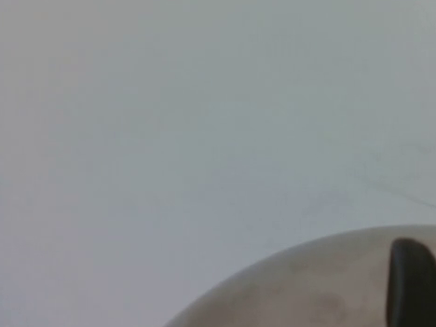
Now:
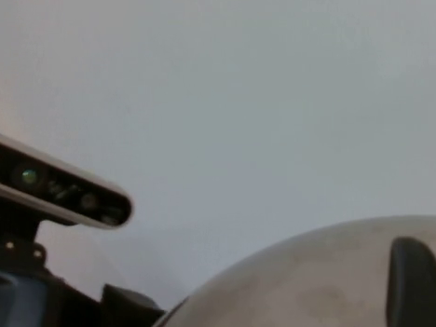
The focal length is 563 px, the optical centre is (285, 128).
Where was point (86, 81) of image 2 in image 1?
out of view
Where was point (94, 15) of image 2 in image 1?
out of view
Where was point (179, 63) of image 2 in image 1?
out of view
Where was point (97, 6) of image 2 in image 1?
out of view
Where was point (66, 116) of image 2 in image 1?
out of view
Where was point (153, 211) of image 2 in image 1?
out of view
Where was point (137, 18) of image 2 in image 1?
out of view
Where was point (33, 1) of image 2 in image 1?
out of view
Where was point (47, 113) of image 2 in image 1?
out of view
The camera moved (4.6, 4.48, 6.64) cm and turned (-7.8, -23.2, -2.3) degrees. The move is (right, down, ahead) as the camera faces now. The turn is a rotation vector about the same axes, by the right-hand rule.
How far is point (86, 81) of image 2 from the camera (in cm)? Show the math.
Same point in image 1: out of view, so can't triangulate
Estimated depth ≈ 69.2 cm
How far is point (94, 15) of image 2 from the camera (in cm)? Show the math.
Same point in image 1: out of view, so can't triangulate
Estimated depth ≈ 63.5 cm
